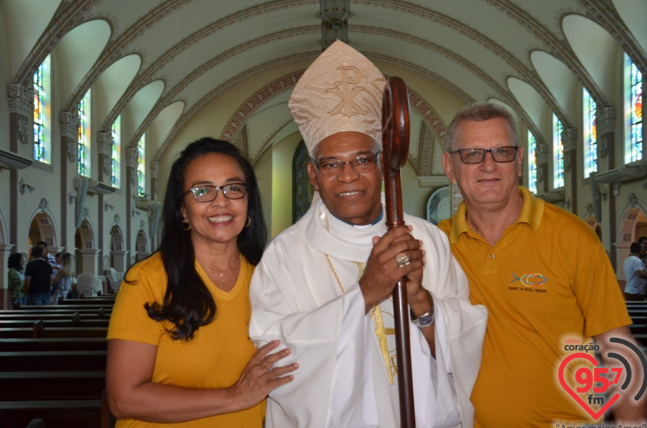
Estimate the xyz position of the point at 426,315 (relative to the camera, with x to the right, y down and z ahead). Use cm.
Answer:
(29, 29, 179)

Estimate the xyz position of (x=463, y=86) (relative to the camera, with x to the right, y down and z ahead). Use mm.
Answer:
(3723, -3400, 17066)

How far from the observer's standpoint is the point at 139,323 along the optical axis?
1.86 meters

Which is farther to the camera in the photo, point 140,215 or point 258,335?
point 140,215

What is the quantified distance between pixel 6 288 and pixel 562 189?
40.0 ft

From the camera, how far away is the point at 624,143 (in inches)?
501

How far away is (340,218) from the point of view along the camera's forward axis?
208 cm

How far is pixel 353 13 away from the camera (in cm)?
1535

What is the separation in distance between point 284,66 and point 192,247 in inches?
645

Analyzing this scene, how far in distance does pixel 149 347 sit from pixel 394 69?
16.9 metres

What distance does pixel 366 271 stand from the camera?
170cm

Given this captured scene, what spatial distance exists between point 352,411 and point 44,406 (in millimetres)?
1539

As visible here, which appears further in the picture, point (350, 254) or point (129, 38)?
point (129, 38)

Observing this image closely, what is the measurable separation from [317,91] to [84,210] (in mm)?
12715

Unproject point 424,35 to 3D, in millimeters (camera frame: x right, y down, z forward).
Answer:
(2477, -4399, 15802)

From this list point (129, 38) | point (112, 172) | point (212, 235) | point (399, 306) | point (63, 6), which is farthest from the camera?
point (112, 172)

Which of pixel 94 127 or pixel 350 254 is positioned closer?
pixel 350 254

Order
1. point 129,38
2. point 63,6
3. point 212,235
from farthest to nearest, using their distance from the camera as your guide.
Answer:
point 129,38, point 63,6, point 212,235

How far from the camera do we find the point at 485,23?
557 inches

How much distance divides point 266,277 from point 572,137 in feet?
46.5

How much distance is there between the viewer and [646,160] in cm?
1168

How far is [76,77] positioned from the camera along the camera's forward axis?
1303 centimetres

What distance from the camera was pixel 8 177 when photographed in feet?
36.1
